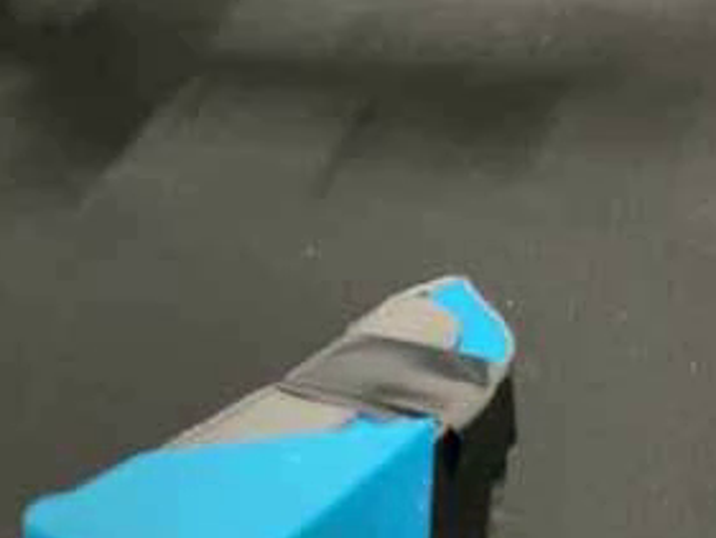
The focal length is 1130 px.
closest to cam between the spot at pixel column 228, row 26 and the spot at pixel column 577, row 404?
the spot at pixel column 577, row 404
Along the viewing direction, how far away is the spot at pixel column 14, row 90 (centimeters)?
approx. 45.8 cm
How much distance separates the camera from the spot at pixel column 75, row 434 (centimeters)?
approx. 31.5 cm
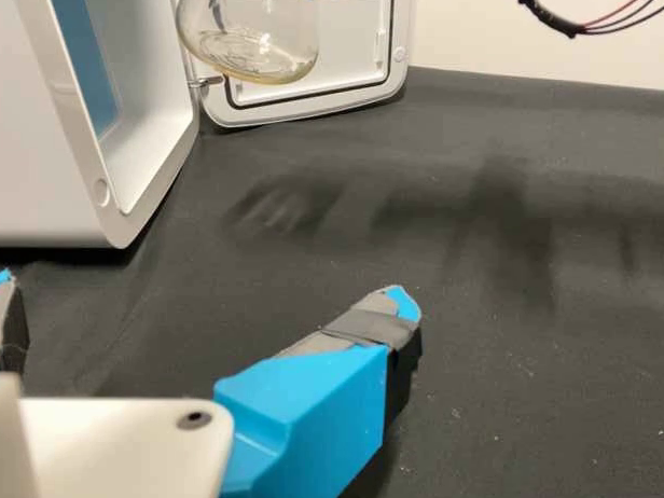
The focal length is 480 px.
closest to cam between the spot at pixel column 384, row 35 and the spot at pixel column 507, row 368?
the spot at pixel column 507, row 368
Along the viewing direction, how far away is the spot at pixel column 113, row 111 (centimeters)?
approx. 51.9 cm
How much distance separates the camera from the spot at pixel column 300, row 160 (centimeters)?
approx. 51.0 cm
